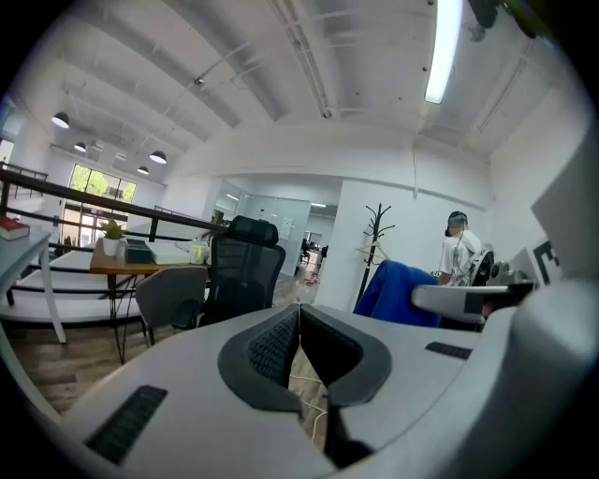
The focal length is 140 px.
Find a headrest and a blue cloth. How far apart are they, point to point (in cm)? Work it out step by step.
Headrest: pixel (244, 228), depth ≈ 94.9 cm
Blue cloth: pixel (386, 298), depth ≈ 13.4 cm
Offset in the image plane ≈ 48.5 cm
Depth offset = 94.9 - 13.4 = 81.5 cm
Straight-line distance = sqrt(offset in the image plane^2 + depth offset^2) = sqrt(48.5^2 + 81.5^2) = 94.8 cm
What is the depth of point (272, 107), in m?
2.33
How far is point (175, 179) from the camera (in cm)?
426.6
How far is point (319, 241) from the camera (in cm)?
459.5
